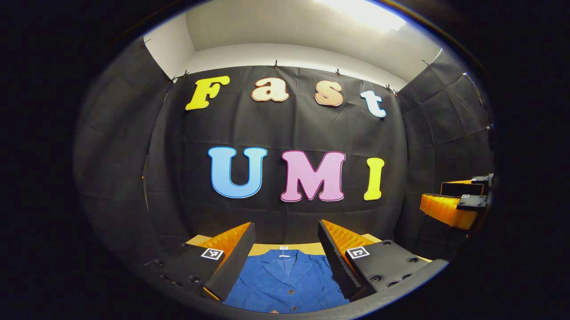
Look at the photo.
Which is the far one, the surface at 383,77 or the surface at 299,106?
the surface at 383,77

Give me the range from the camera to the surface at 361,146. No need to be exact.
773 millimeters

Depth comparison between the surface at 247,59 and the surface at 283,222: which is farther?
the surface at 247,59

